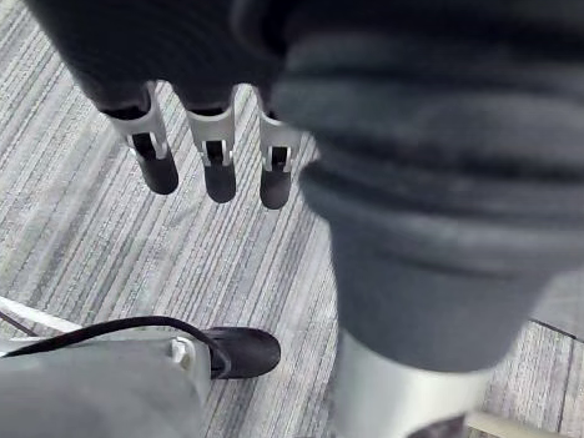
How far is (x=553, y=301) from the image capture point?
0.54 metres

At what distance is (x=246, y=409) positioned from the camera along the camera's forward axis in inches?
18.99

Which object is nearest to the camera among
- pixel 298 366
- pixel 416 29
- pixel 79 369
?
pixel 416 29

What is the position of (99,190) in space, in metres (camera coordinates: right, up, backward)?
(-0.269, 0.040, -0.517)

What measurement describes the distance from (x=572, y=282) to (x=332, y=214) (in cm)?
51.9

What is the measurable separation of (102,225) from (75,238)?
0.04 metres

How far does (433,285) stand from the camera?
0.07m

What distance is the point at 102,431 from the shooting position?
10.9 centimetres

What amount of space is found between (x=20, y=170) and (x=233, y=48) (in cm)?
56.3

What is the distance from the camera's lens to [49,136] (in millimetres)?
520

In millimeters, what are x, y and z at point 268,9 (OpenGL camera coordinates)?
(-3, 27, -52)

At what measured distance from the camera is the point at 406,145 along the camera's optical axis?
6.2 cm

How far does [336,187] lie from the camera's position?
6.5cm

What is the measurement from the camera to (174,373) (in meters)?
0.19

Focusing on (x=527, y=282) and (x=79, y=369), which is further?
(x=79, y=369)

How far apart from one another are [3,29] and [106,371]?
62.4 centimetres

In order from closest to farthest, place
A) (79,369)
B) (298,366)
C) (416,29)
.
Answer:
(416,29)
(79,369)
(298,366)

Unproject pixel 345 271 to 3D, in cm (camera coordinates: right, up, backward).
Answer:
(1.1, -1.1, -7.8)

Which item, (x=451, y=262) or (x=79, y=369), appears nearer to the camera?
(x=451, y=262)

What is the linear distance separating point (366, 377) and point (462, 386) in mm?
19

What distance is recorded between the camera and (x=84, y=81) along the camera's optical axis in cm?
8.2

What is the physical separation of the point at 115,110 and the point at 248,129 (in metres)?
0.50

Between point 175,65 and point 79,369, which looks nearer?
point 175,65
